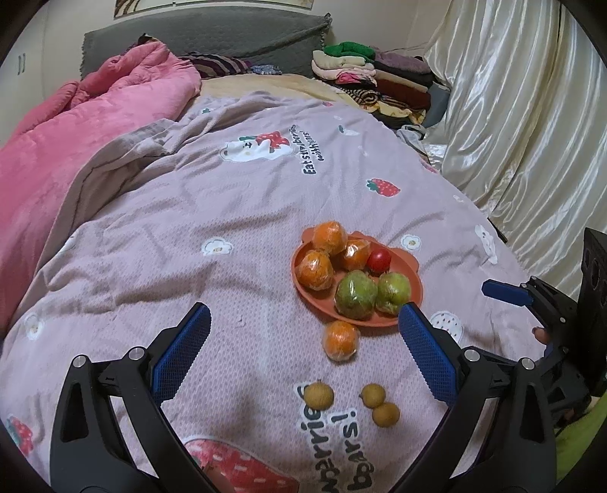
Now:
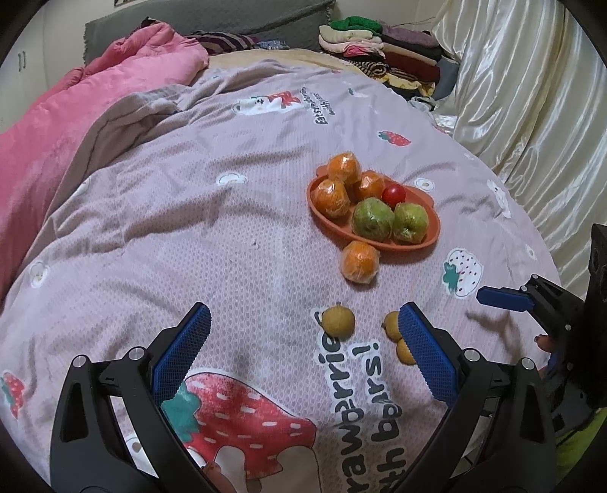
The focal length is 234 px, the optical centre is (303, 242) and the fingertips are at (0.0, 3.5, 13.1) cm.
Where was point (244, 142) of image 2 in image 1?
[230, 201]
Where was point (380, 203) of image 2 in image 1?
[363, 279]
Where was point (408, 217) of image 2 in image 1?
[391, 292]
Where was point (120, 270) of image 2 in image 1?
[114, 339]
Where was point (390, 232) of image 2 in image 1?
[371, 308]
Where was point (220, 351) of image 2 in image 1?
[214, 423]
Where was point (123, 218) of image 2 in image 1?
[112, 283]
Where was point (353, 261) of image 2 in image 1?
[333, 343]
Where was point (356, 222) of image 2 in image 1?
[339, 299]
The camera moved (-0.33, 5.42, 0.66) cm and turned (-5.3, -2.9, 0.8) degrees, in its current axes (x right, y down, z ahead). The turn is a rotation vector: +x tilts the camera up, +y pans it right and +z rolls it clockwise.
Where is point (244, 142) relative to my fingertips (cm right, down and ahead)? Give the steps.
In image 1: (230, 201)
Lens distortion: too large to triangulate
Depth by eye ≈ 29.0 cm
Right of the camera ≈ -7.9 cm
Down from the camera ≈ -13.6 cm
From the fingertips = (right, down, depth) - fingertips = (-7.9, -13.6, 29.0) - (0.0, 3.5, 13.1) = (-7.9, -17.1, 15.9) cm
Between the fingers? no
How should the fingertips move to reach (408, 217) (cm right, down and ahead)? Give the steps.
In image 1: (391, 292)
Lens distortion: too large to triangulate
Depth by eye ≈ 21.8 cm
Right of the camera ≈ 10.6 cm
Down from the camera ≈ -2.5 cm
From the fingertips = (right, down, depth) - fingertips = (10.6, -2.5, 21.8) - (0.0, 3.5, 13.1) = (10.6, -6.0, 8.7) cm
Between the fingers? no
